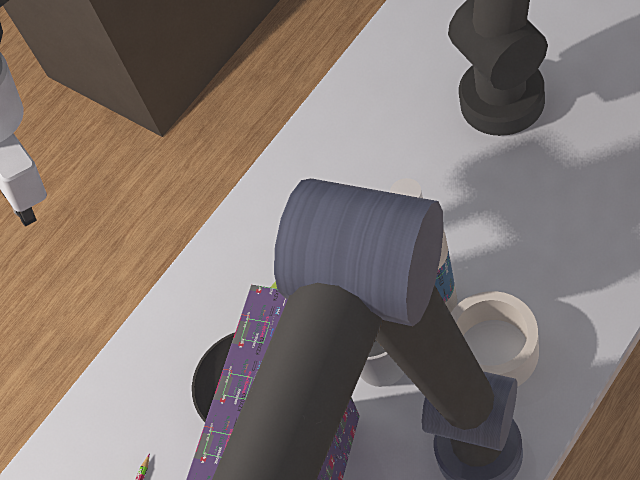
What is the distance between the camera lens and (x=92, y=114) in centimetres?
232.9

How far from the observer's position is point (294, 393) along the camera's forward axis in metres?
0.573

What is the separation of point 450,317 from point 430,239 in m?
0.169

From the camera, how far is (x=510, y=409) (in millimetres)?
1027

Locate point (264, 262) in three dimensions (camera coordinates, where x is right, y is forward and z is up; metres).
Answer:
(-0.066, 1.313, -0.027)

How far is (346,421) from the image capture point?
1.140 meters

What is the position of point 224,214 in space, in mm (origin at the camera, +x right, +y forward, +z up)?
(-118, 1360, 31)

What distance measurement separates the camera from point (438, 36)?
56.59 inches

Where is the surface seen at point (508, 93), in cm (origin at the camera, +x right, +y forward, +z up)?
(22.2, 130.1, 17.3)

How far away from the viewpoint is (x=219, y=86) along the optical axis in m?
2.301

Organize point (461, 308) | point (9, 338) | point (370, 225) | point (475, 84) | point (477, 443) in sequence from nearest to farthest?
point (370, 225), point (477, 443), point (461, 308), point (475, 84), point (9, 338)

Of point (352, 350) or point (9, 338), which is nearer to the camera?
point (352, 350)

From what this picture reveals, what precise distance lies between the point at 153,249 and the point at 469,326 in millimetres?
1034

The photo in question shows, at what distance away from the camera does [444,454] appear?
3.662 feet

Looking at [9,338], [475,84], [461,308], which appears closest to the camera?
[461,308]

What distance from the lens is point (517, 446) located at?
1.106 m

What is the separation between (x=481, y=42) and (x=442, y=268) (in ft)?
0.891

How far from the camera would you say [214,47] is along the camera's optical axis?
89.26 inches

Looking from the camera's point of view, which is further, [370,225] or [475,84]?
[475,84]

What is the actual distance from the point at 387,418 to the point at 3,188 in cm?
48.2

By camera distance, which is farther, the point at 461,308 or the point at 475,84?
the point at 475,84

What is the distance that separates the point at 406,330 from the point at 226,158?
156.8 centimetres

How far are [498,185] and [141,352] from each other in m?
0.463
